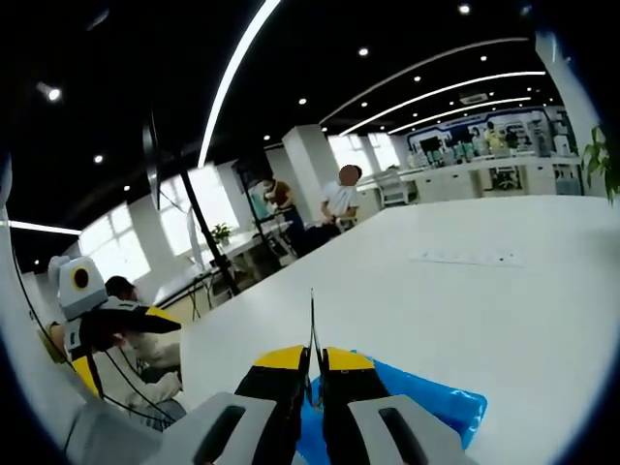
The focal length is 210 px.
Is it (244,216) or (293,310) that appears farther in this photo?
(244,216)

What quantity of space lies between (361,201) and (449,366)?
3227mm

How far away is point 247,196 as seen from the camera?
73.76 inches

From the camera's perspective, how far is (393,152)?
5672 millimetres

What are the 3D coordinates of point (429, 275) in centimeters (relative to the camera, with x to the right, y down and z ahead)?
(24.2, 5.5, 37.4)

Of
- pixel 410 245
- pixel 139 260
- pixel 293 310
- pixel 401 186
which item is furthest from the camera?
pixel 139 260

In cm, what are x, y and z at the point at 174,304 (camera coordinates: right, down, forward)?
(-299.2, 120.3, 358.7)

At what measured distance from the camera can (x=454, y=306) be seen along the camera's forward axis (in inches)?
10.37

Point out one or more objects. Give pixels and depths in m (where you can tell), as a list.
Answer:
- tweezers (313,325)
- container (431,403): 0.129 m

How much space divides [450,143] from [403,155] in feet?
6.441

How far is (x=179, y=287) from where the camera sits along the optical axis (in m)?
0.636

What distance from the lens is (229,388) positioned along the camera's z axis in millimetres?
261

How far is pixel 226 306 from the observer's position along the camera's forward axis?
611 mm

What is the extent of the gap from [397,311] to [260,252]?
2579 mm

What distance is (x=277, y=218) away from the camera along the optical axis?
89.16 inches

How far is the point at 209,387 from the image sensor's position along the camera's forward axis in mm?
271

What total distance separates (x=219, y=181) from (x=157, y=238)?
1.897 meters

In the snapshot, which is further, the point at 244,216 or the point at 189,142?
the point at 244,216
